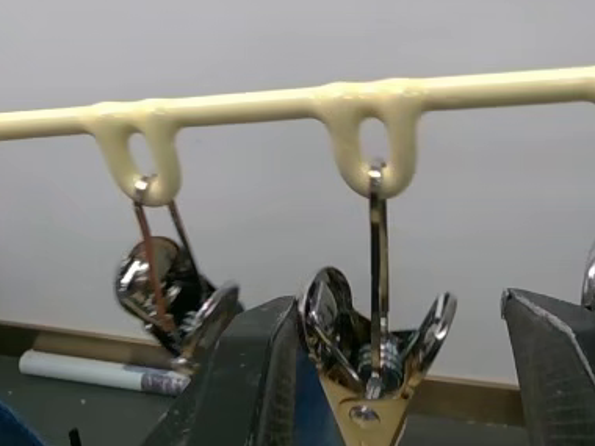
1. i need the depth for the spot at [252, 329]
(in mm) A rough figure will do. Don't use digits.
eighty-five millimetres
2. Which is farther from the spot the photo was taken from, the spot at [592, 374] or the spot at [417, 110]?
the spot at [417, 110]
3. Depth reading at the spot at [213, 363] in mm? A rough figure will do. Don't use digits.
seventy-eight millimetres
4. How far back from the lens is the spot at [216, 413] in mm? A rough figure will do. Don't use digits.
seventy millimetres
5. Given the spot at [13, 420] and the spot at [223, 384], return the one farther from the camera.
the spot at [13, 420]
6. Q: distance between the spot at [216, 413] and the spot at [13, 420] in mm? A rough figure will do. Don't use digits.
one hundred seventy-two millimetres
